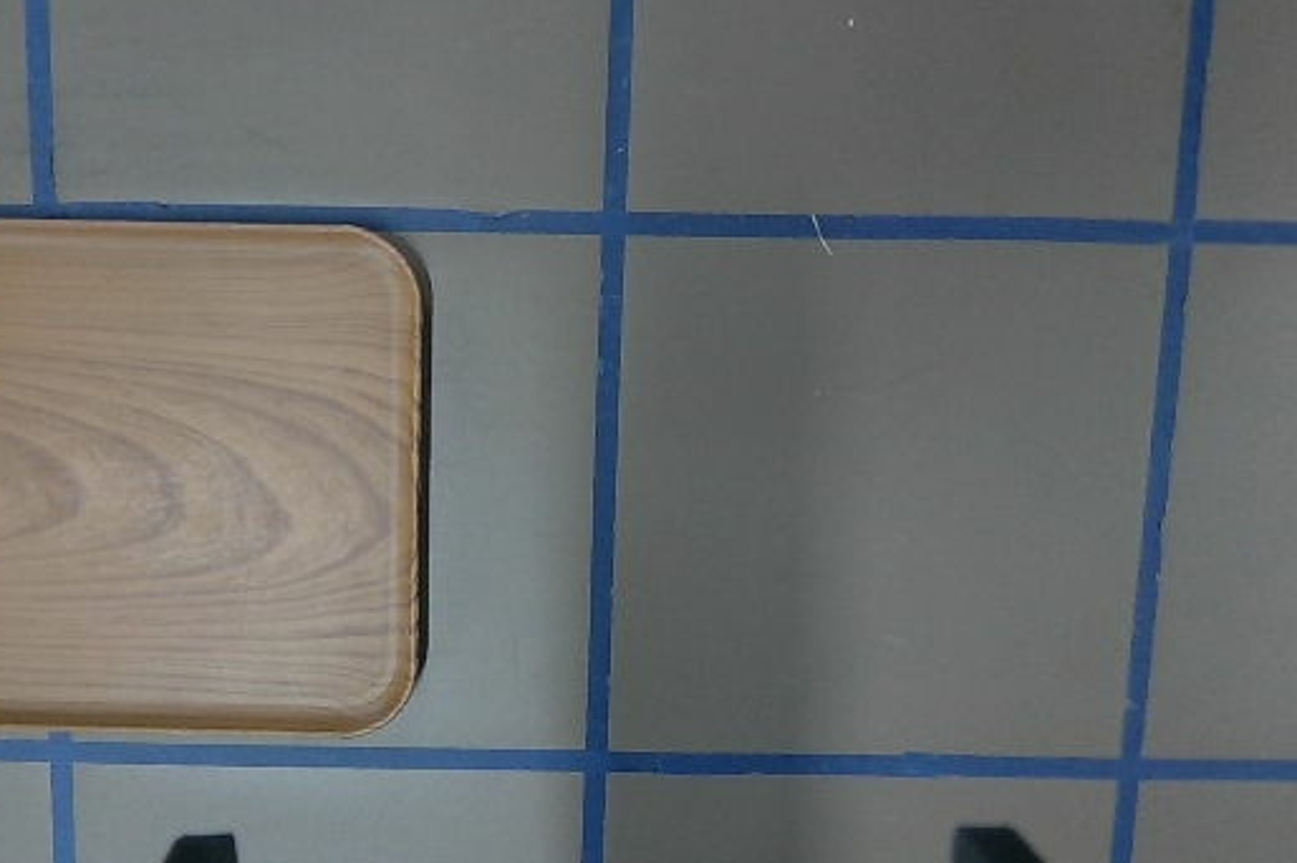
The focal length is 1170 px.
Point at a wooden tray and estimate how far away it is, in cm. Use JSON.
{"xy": [44, 473], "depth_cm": 51.4}
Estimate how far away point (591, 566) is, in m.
0.519
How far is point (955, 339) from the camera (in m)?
0.505
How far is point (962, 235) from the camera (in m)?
0.500
